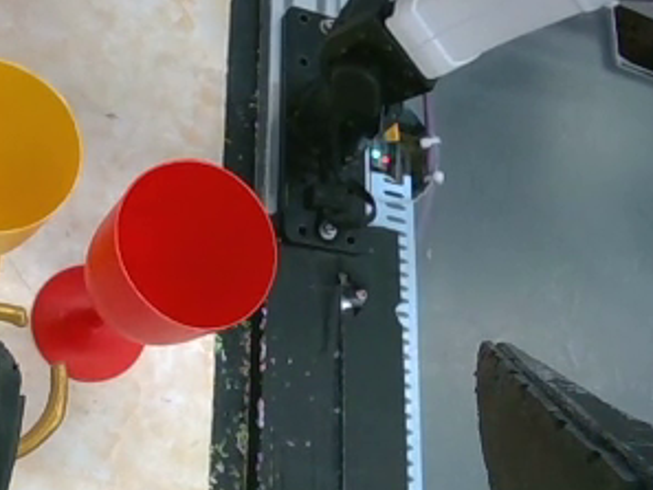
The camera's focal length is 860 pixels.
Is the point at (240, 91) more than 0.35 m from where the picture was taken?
yes
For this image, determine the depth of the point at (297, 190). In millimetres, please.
625 mm
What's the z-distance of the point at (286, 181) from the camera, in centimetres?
62.4 cm
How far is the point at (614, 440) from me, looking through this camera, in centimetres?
10.2 cm
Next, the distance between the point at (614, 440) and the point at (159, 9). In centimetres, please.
58.3 cm
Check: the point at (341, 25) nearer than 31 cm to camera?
no
